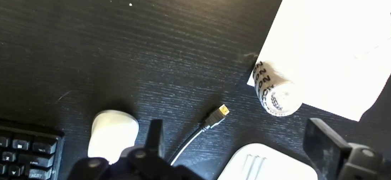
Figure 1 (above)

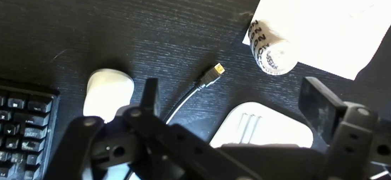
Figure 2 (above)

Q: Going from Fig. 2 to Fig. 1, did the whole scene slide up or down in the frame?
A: down
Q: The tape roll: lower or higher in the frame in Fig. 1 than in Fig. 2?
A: lower
